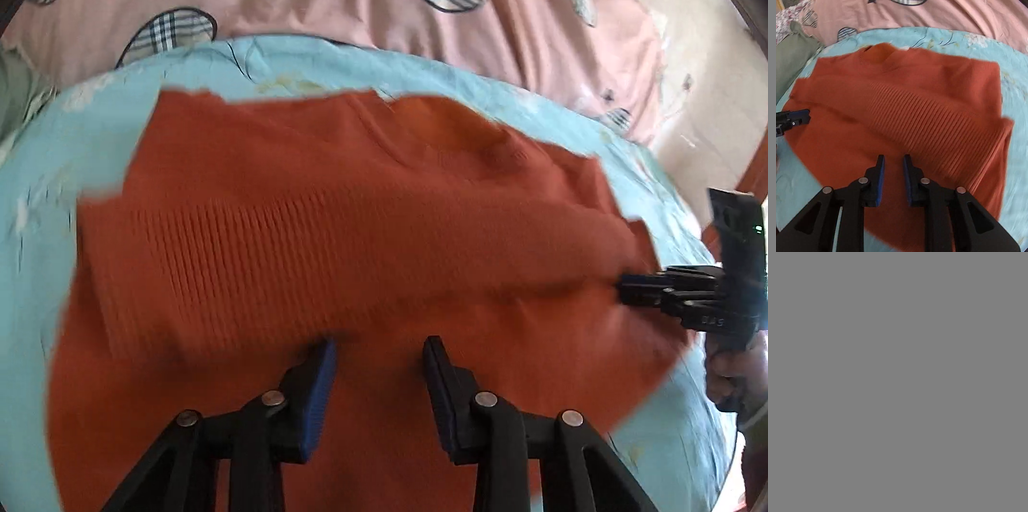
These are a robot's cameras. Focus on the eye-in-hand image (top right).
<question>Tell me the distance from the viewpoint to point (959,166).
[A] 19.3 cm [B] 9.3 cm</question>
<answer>B</answer>
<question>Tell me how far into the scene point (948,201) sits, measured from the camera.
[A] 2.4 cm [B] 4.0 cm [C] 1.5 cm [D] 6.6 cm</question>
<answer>D</answer>
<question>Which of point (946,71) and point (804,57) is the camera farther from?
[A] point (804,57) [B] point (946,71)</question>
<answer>A</answer>
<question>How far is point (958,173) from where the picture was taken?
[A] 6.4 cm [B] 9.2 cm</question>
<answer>B</answer>
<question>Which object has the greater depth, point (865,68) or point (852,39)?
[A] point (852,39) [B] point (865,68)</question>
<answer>A</answer>
